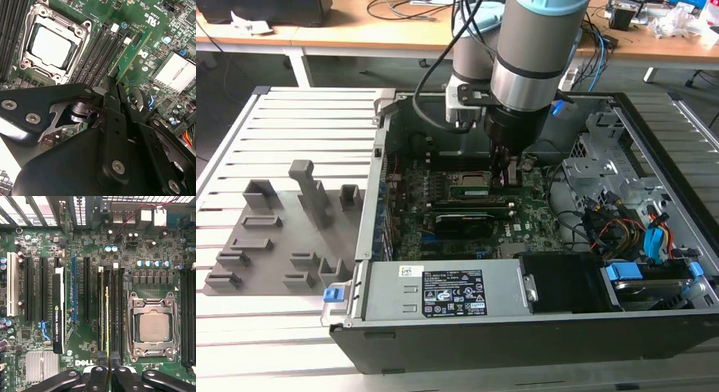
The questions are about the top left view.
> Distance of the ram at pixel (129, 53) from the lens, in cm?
16.7 cm
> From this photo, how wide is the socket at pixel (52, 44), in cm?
7.6 cm
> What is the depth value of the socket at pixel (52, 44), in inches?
8.1 in
